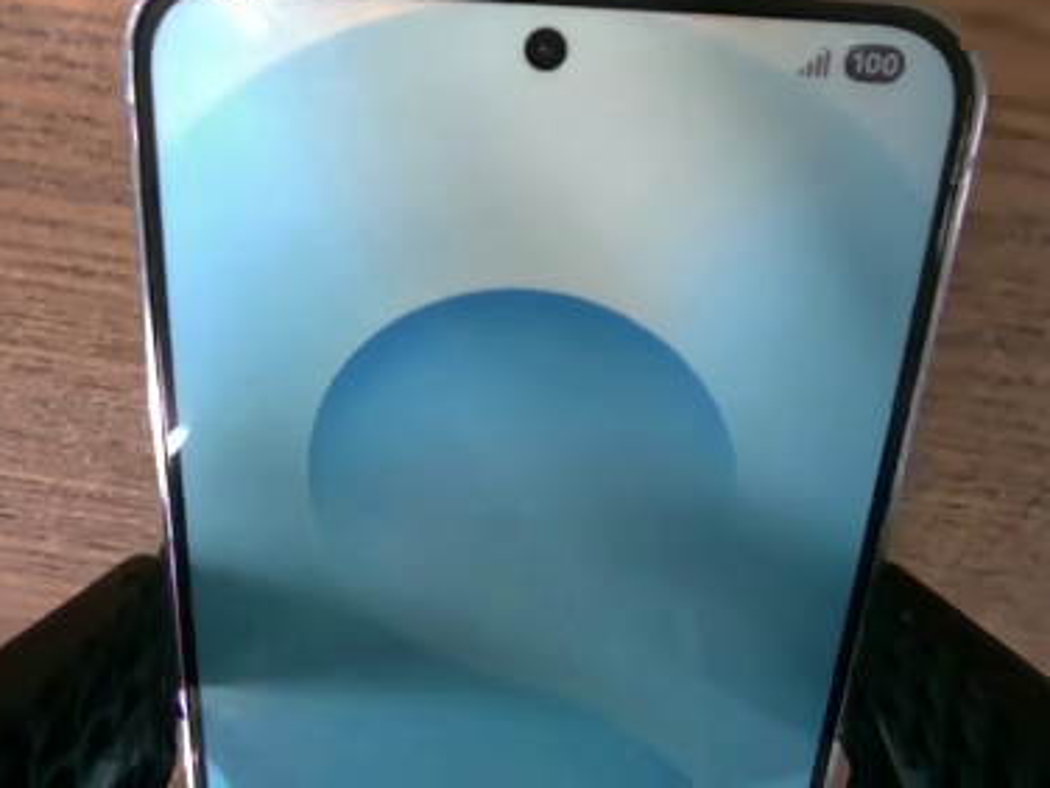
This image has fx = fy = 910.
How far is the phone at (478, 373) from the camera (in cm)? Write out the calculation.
Real size: about 6.8 cm
Edge pixels: (152, 373), (920, 373)
Apparent size = 920 - 152 = 768 px
Distance = focal length * real size / apparent size = 910 * 6.8 / 768 = 8.1 cm
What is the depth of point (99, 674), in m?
0.075
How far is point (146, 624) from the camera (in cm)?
8.4
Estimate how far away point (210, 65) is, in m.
0.071
